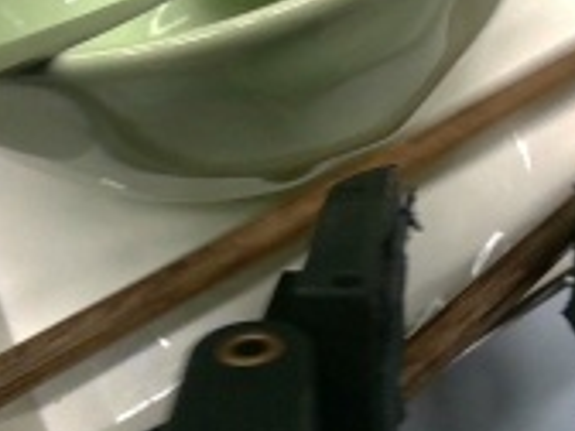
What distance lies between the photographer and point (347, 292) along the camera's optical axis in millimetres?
72

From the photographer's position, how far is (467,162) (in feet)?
0.447

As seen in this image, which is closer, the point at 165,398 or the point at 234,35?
the point at 234,35

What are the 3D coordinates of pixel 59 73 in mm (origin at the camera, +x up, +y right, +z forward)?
(14, -22, 78)

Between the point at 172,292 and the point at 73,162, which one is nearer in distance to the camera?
the point at 73,162

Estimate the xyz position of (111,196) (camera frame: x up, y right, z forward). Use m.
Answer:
(0.004, -0.033, 0.152)

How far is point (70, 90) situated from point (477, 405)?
77 millimetres

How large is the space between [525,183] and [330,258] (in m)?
0.066

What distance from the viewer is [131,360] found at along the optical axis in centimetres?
13.3

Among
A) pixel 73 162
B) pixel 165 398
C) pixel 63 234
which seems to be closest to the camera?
pixel 73 162

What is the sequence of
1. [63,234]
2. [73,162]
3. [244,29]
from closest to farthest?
[244,29], [73,162], [63,234]

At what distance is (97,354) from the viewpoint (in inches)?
5.33

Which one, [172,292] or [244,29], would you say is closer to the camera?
[244,29]

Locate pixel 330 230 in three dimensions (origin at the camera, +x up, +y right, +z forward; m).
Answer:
(-0.002, 0.005, 0.085)

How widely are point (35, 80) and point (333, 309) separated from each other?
0.122ft

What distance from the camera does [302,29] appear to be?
0.077 metres

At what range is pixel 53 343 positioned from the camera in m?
0.134

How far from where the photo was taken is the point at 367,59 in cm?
8.7

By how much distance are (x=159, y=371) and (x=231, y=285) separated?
0.061 ft

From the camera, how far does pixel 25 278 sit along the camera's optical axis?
0.146m

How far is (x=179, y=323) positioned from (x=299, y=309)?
65mm

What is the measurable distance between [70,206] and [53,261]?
0.012 metres

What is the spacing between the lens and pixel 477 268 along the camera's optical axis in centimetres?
12.6
